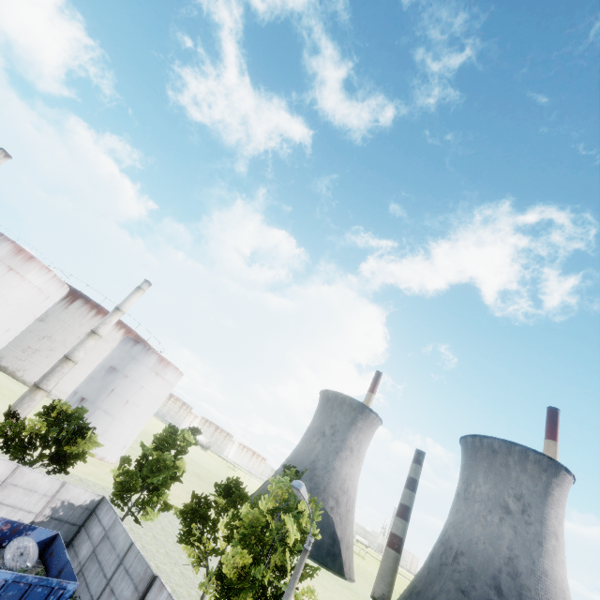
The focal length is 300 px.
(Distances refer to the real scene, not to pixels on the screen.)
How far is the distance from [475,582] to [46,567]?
251 ft

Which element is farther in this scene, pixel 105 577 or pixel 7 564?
pixel 105 577

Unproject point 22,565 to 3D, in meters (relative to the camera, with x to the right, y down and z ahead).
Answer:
(-13.02, 12.44, 14.05)

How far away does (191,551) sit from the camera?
2069cm

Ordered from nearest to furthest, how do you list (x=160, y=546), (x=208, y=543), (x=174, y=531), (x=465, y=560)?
(x=208, y=543) → (x=160, y=546) → (x=174, y=531) → (x=465, y=560)

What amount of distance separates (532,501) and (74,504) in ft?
282

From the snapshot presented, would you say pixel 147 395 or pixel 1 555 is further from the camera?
pixel 147 395

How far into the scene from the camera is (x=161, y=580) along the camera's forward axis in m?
14.7

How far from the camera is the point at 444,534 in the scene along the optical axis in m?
70.6

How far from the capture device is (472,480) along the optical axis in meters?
73.8

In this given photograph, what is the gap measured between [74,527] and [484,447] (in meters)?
86.3

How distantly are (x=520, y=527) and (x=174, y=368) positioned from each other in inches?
3084

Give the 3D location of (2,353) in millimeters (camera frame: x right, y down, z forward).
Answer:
(-67097, 12151, 67625)

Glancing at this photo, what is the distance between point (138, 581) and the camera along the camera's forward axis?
15141 mm

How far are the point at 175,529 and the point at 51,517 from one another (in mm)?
23943

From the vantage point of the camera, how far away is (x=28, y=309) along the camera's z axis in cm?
4103

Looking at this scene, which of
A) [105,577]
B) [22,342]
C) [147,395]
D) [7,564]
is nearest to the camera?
[7,564]

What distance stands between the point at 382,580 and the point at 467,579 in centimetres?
2533

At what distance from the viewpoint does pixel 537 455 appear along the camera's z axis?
229ft

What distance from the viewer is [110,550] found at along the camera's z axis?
17281 millimetres

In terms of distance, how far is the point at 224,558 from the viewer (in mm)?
13258

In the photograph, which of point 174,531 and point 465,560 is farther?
point 465,560

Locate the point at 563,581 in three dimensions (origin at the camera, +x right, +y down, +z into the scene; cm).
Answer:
(5240, 5593, 5956)
